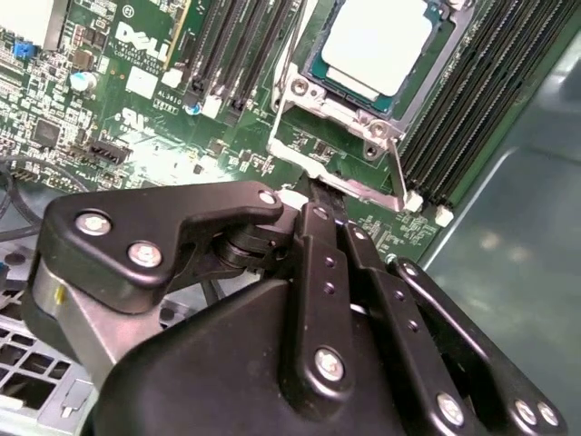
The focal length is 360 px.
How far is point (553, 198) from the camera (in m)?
0.156
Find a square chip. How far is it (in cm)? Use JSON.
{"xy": [47, 133], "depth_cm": 18.5}
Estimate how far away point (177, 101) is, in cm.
18.3
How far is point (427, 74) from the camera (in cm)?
18.2
